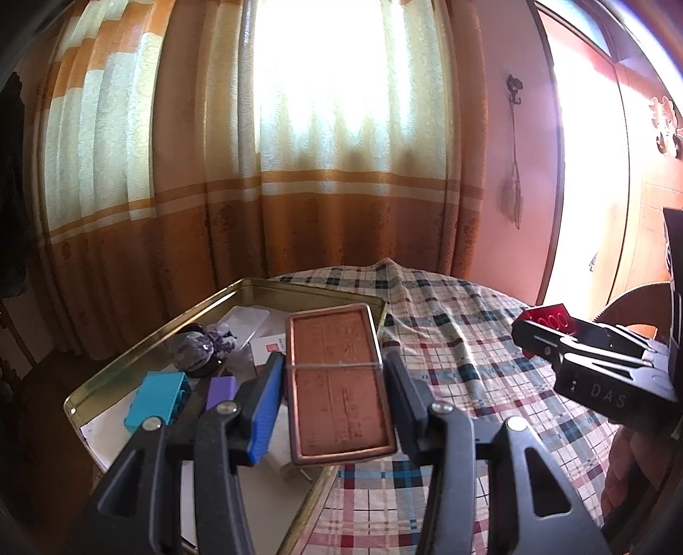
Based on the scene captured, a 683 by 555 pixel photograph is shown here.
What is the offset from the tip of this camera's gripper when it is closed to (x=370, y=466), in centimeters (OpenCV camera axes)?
(2.7, 9.2, 2.8)

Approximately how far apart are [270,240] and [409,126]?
20.90 inches

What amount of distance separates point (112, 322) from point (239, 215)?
0.815 metres

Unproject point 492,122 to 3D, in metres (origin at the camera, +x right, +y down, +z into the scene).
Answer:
(0.537, -0.574, 0.623)

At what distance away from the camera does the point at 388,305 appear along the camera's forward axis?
383mm

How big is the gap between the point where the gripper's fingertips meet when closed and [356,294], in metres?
0.176

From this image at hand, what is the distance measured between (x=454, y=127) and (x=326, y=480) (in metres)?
0.750

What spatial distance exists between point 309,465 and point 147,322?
104.1 centimetres

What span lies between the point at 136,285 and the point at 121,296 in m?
0.120

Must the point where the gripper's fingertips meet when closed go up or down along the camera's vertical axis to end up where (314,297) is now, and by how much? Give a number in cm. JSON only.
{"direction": "up", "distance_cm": 2.8}

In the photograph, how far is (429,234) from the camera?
691 mm

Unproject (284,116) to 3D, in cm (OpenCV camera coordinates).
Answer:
(-13.0, -46.4, 57.1)

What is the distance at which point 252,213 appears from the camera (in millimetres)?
667

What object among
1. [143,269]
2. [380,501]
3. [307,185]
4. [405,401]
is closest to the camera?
[405,401]

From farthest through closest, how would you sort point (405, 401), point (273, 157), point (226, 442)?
1. point (273, 157)
2. point (405, 401)
3. point (226, 442)

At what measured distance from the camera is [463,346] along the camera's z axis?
0.904 feet

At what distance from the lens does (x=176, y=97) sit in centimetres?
46.5

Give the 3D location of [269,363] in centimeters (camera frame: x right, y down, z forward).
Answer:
(-2.7, 3.0, 10.6)

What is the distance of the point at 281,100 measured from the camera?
0.546m

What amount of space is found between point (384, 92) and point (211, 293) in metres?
0.777

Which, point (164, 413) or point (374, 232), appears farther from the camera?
point (374, 232)

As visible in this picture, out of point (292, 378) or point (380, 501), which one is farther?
point (380, 501)

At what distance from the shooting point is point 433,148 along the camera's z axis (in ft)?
1.966

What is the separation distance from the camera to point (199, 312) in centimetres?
26.7

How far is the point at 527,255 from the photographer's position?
2.678 ft

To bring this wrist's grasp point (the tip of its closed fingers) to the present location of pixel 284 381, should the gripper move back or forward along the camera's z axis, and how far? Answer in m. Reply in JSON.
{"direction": "back", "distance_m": 0.022}

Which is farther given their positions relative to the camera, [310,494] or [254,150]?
[254,150]
